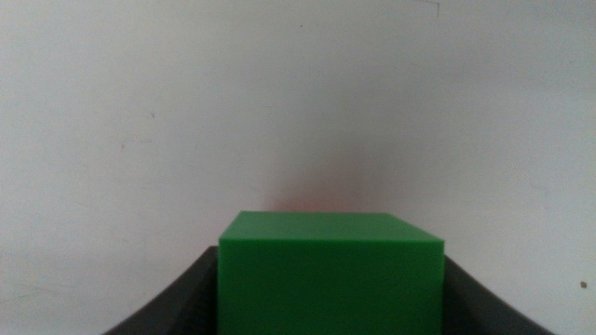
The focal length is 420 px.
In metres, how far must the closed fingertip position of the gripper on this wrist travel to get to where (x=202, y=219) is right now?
0.088

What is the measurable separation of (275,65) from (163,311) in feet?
0.465

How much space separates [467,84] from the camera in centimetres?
20.4

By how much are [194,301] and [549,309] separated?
0.600 feet

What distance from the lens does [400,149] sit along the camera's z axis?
200 mm

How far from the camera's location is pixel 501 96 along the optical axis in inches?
8.06

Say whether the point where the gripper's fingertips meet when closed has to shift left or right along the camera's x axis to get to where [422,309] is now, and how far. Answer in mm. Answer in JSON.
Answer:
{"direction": "right", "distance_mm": 22}

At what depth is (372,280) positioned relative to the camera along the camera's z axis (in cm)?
9.2

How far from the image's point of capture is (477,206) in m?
0.200

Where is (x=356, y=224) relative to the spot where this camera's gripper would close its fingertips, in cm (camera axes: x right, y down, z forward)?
(1.3, -1.5, 1.3)

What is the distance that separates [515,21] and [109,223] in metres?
0.216

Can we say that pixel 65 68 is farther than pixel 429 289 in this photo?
Yes

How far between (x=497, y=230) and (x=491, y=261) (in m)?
0.015

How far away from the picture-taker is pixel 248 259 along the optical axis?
9.1 centimetres

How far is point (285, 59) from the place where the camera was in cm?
20.0

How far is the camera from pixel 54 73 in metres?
0.195

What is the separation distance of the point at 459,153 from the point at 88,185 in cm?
17.3

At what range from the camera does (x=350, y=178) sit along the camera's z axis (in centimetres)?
19.8

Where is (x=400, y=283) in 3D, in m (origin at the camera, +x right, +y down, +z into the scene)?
(0.024, 0.025, 0.092)

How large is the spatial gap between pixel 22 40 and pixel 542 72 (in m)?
0.248

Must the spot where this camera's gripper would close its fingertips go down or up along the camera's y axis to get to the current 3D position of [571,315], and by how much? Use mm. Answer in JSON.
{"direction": "down", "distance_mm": 37}

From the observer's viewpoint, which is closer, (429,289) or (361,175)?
(429,289)

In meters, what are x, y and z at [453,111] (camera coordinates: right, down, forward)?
(0.077, -0.028, 0.203)

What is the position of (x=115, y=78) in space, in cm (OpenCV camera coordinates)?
(-8.1, -4.2, 19.5)
